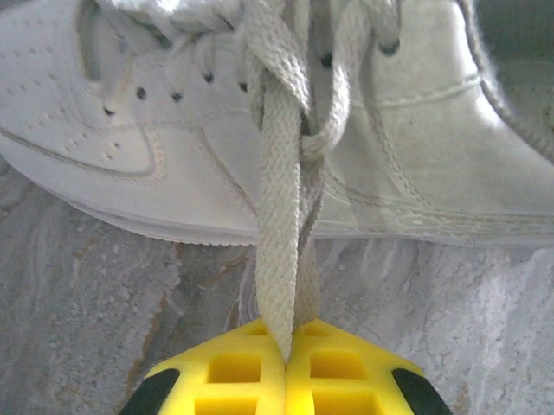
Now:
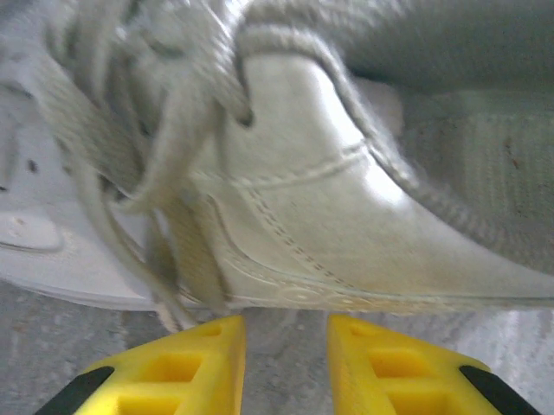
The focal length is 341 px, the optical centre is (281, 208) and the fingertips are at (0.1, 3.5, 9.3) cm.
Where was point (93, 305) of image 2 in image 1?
[153, 236]
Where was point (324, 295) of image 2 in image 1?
[398, 215]
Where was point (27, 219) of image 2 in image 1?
[124, 143]
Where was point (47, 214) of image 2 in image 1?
[145, 139]
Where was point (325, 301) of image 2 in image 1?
[397, 222]
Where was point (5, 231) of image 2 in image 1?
[98, 153]
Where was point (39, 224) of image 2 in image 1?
[134, 148]
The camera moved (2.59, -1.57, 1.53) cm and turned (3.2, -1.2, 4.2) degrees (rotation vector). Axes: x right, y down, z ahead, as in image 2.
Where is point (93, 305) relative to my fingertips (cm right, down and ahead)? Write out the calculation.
Same point in image 1: (153, 236)
Lens distortion: small
Without the rotation = (153, 236) rotated by (-3.2, 1.2, -4.2) degrees = (163, 264)
Parallax in x = 163 - 93 = 70 px
Pixels from centre = 163 - 281 = -118 px
Depth = (focal length * move right - pixels from centre * move ahead) / parallax = (341 * 2.59 - (-118) * 1.53) / 70 = (883.19 - (-180.54)) / 70 = 1063.73 / 70 = 15.2 cm
Right of the camera = (x - centre x) * depth / focal length = (93 - 281) * 15.2 / 341 = -8.4 cm
Down from the camera = (y - centre y) * depth / focal length = (305 - 208) * 15.2 / 341 = 4.3 cm
From the fingertips = (right, down, depth) - fingertips = (-8.4, 4.3, 15.2) - (0.1, 3.5, 9.3) = (-8.5, 0.8, 5.9) cm
If I closed now, would that point be between the fingertips? no
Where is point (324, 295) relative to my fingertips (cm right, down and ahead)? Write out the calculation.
Same point in image 1: (398, 215)
Lens distortion: small
Without the rotation = (398, 215) rotated by (-3.2, 1.2, -4.2) degrees = (407, 225)
Parallax in x = 407 - 324 = 83 px
Pixels from centre = 407 - 281 = 126 px
Depth = (focal length * move right - pixels from centre * move ahead) / parallax = (341 * 2.59 - 126 * 1.53) / 83 = (883.19 - 192.78) / 83 = 690.41 / 83 = 8.3 cm
Right of the camera = (x - centre x) * depth / focal length = (324 - 281) * 8.3 / 341 = 1.0 cm
Down from the camera = (y - centre y) * depth / focal length = (295 - 208) * 8.3 / 341 = 2.1 cm
From the fingertips = (right, down, depth) - fingertips = (1.0, 2.1, 8.3) - (0.1, 3.5, 9.3) = (0.9, -1.4, -1.0) cm
If I closed now, would that point be between the fingertips? maybe
